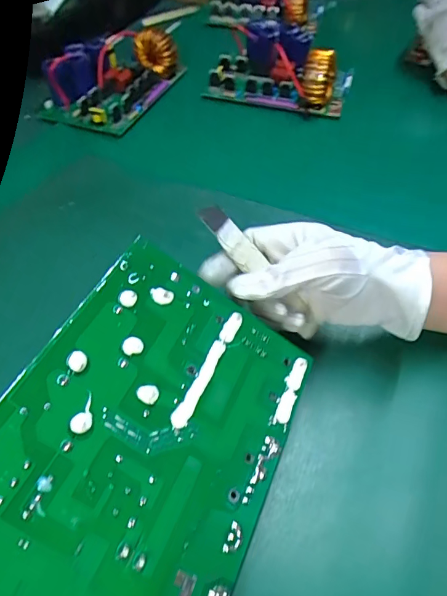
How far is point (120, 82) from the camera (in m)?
0.572
